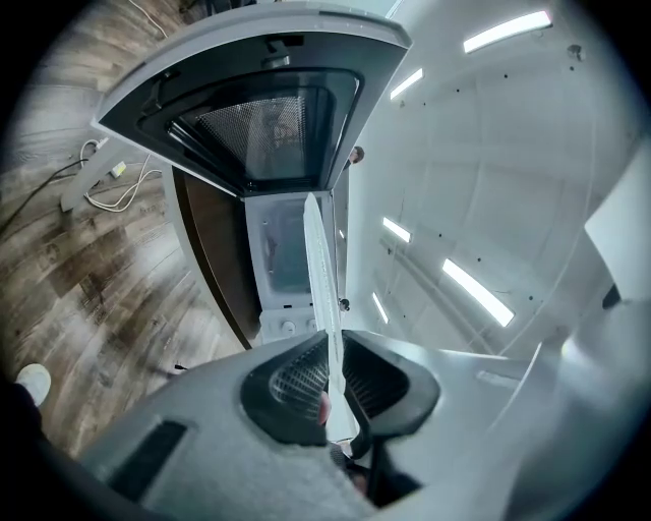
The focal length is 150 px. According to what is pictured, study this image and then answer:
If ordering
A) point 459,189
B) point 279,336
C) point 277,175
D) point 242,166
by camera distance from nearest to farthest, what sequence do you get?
point 242,166
point 277,175
point 279,336
point 459,189

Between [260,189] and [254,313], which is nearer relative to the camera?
[260,189]

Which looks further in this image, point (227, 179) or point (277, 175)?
point (277, 175)

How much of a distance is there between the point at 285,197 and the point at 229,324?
1.135 feet

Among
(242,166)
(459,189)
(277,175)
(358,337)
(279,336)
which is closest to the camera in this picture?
(358,337)

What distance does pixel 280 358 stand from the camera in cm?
7.1

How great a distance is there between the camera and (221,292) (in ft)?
0.896

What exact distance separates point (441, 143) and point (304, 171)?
13.096 ft

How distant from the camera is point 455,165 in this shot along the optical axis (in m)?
2.270

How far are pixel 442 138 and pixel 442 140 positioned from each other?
1.84 inches

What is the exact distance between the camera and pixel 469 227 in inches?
89.22

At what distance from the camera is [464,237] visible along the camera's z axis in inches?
94.98

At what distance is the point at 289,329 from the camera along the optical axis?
16.62 inches

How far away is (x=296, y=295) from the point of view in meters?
0.456

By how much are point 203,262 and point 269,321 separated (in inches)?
10.44

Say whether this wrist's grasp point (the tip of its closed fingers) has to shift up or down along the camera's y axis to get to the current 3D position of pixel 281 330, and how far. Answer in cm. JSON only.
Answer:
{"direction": "down", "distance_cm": 15.8}

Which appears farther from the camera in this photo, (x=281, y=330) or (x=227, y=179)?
(x=281, y=330)

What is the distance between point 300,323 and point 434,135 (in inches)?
172.63

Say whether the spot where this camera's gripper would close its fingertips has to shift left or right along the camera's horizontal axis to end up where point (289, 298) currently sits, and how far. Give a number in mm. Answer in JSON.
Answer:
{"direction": "left", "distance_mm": 128}

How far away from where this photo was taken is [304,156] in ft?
0.760

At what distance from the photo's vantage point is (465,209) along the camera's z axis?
229.6cm

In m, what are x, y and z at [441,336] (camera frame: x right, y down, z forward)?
(2.728, 1.868, 2.984)

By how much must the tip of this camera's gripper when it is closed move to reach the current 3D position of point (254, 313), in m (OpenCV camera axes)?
(-0.235, 0.115, 0.320)

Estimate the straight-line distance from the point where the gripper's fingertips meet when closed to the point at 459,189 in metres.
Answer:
3.679

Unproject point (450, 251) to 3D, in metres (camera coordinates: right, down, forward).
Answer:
(2.612, -0.155, 2.809)

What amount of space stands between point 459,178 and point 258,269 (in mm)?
3698

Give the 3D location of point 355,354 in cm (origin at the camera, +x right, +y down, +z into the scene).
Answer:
(1.7, 6.3, 9.0)
